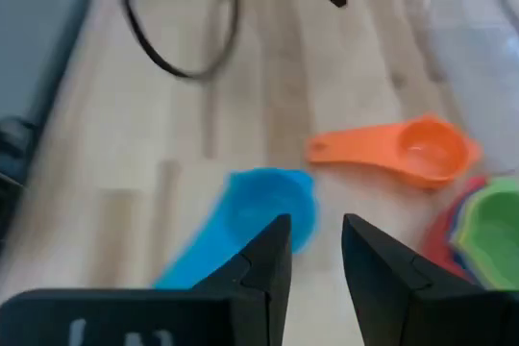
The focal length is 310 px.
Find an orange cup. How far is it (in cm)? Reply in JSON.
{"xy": [420, 147], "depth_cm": 28.2}
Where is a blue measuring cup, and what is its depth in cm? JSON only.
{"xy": [268, 192], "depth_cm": 21.1}
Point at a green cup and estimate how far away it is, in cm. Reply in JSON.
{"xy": [516, 243], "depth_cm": 20.7}
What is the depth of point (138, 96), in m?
0.30
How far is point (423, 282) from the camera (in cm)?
6.1
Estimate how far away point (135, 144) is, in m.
0.28
